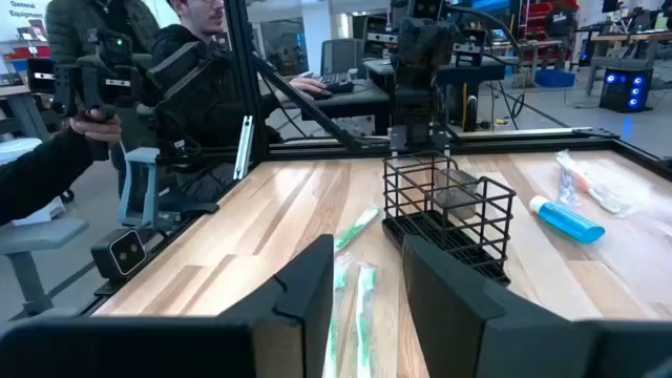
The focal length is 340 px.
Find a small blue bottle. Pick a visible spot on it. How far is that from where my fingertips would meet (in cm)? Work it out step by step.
Where the fingertips would meet: at (368, 249), depth: about 10.9 cm
Small blue bottle: at (582, 229), depth: about 39.0 cm
Ahead = object depth - fingertip depth = 39.0 - 10.9 = 28.1 cm
Right of the fingertips: about 27.4 cm
Down from the fingertips: about 2.5 cm
Distance = sqrt(ahead^2 + right^2 + down^2) = sqrt(28.1^2 + 27.4^2 + 2.5^2) = 39.3 cm
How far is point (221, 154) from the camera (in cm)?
82.9
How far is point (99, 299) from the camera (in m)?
0.38
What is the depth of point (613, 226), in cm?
42.2
